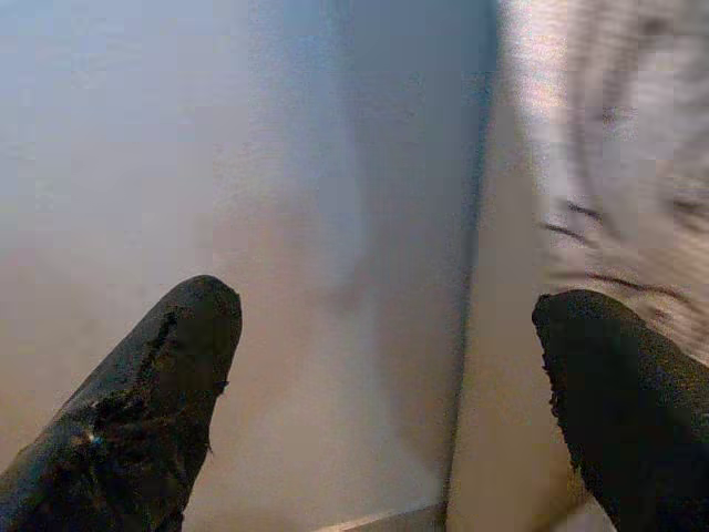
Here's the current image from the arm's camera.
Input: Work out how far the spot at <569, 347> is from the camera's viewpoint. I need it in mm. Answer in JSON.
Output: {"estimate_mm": 89}
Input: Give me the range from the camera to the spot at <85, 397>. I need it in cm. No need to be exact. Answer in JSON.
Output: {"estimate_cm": 6}
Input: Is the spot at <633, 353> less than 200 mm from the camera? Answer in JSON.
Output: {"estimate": true}
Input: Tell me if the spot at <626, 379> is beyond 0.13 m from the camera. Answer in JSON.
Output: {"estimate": false}
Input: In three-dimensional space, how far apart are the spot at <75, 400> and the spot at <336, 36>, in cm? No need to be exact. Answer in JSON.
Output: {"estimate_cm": 20}
